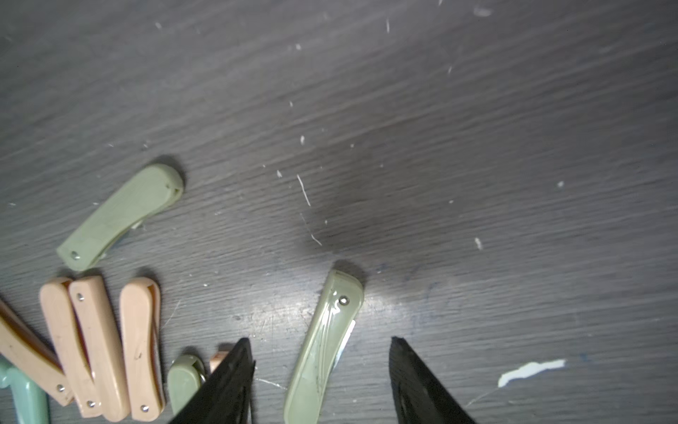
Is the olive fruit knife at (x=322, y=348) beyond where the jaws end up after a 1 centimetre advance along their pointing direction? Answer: Yes.
